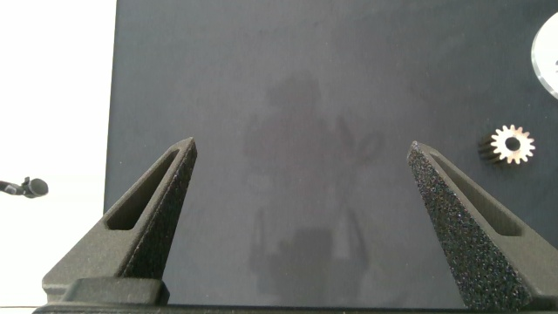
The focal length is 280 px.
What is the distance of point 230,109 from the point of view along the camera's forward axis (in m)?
0.36

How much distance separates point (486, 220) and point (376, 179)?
0.24 metres

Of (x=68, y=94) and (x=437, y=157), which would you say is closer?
(x=437, y=157)

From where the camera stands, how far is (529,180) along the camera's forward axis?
308 mm

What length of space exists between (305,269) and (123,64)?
362 mm

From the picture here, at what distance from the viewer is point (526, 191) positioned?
1.005 feet

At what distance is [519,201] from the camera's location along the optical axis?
305 mm

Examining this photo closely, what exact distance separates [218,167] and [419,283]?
0.26 metres

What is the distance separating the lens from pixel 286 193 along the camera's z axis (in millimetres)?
334

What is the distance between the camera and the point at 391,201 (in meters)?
0.32

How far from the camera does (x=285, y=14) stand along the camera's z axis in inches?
15.08

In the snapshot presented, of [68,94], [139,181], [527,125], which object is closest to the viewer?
[139,181]

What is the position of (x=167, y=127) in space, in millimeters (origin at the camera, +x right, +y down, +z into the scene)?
(-143, -37, 365)

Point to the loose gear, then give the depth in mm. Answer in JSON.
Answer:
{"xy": [511, 145], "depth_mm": 303}

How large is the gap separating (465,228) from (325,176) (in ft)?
0.81

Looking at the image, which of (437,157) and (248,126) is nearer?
(437,157)

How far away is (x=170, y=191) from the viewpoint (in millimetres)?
92

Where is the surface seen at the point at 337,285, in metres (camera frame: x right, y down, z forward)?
(0.064, 0.141, 0.308)

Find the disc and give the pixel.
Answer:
(547,52)
